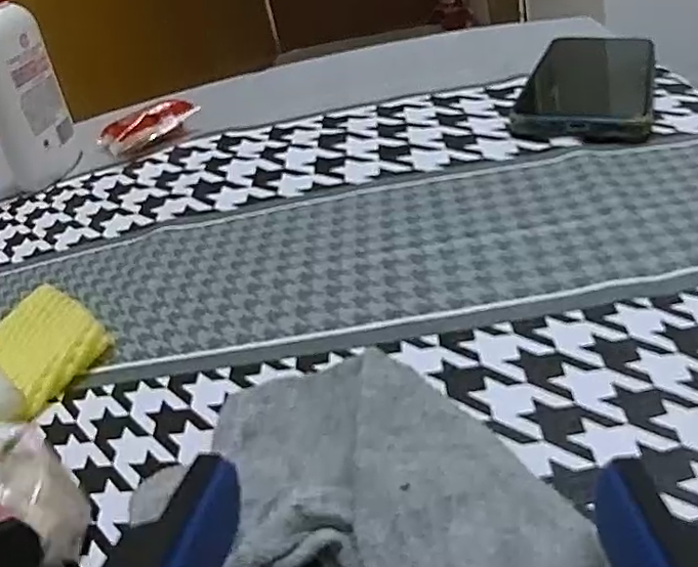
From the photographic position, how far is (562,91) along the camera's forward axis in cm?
33.2

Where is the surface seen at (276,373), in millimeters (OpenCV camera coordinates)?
(-25, 30, 212)

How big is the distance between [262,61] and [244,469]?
11.632ft

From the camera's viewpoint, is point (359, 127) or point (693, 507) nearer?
point (693, 507)

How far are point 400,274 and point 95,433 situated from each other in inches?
5.05

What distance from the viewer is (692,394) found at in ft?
0.524

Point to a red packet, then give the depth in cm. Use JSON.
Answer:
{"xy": [149, 122], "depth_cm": 43.0}

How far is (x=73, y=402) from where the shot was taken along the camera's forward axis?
22.3 cm

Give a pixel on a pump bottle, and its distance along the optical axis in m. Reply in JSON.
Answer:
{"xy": [15, 86], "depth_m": 0.402}

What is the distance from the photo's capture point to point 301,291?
24.8 cm

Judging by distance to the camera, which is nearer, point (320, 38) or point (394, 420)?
point (394, 420)

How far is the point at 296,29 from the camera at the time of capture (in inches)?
147.03

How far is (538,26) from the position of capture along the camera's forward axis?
19.89 inches

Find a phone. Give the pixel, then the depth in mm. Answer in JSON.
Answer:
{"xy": [589, 86], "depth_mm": 331}

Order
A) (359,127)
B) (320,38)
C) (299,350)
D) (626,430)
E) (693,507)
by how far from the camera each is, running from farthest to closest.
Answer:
(320,38)
(359,127)
(299,350)
(626,430)
(693,507)

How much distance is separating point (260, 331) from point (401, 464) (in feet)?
0.339

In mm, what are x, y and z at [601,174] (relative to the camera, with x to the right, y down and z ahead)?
(114, -51, 269)

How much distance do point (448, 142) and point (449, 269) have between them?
0.121m

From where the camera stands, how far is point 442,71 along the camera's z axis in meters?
0.438

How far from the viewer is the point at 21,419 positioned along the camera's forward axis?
0.697 feet
